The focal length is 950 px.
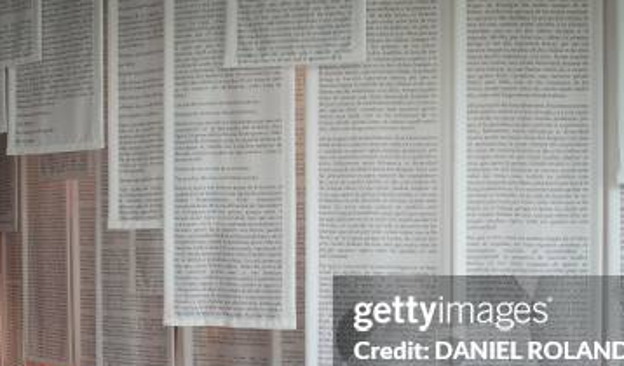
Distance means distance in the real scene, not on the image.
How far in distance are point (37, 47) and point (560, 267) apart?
3.45 meters

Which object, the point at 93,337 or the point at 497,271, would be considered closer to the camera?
the point at 497,271

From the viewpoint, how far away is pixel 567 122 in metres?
5.34

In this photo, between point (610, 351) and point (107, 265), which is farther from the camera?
point (107, 265)

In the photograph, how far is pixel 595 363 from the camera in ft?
17.4

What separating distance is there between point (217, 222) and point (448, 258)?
1.33m

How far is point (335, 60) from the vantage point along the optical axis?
5267 millimetres

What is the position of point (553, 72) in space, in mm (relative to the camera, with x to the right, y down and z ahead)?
(1318, -604, 5351)

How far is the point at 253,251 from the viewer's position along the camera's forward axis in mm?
5416

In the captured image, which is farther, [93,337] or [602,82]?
[93,337]

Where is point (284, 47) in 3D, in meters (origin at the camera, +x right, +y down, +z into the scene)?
(-0.15, -0.75, 5.33)

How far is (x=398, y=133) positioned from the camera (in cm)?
542

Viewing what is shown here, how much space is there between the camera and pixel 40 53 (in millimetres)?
5981

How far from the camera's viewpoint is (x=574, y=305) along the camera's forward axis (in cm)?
531

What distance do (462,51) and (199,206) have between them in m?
1.72

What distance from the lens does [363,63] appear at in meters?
5.42

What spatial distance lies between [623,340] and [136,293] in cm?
372

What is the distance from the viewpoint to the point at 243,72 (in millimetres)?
5502

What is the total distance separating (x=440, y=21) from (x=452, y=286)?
1480 mm

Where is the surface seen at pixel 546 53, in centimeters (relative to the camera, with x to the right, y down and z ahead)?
(128, -71, 536)

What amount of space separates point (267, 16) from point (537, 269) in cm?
205
